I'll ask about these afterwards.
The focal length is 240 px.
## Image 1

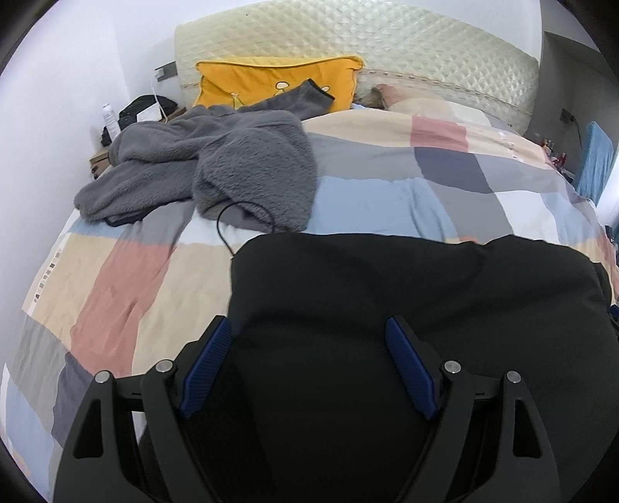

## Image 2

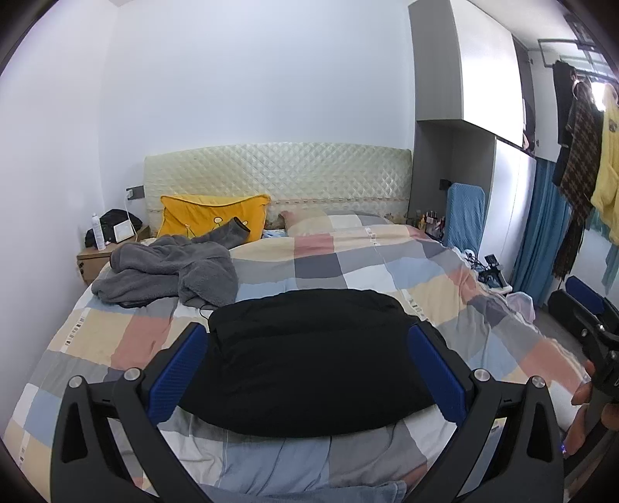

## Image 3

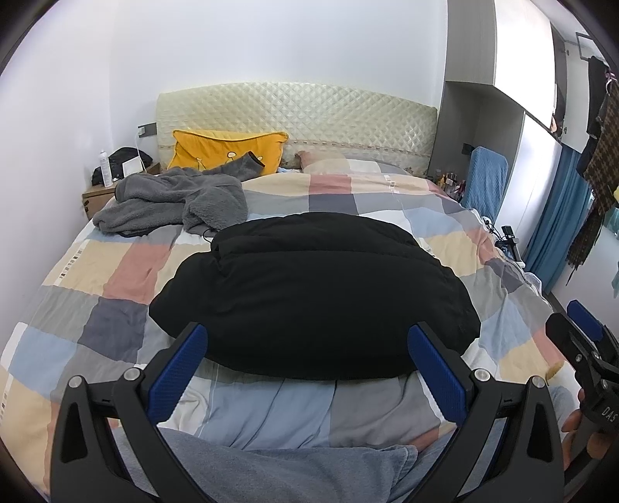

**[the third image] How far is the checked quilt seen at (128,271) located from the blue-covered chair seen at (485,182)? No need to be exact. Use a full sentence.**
The distance separating the checked quilt seen at (128,271) and the blue-covered chair seen at (485,182) is roughly 1677 mm.

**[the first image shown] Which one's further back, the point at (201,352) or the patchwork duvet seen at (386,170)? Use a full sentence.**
Measured from the camera, the farther of the point at (201,352) and the patchwork duvet seen at (386,170) is the patchwork duvet seen at (386,170).

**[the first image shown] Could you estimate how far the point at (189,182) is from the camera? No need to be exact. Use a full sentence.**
The estimated depth of the point at (189,182) from the camera is 381 mm.

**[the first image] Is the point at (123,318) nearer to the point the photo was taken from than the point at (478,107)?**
Yes

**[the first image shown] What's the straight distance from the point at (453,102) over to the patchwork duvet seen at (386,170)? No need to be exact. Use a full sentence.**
Going straight from the point at (453,102) to the patchwork duvet seen at (386,170) covers 586 mm.

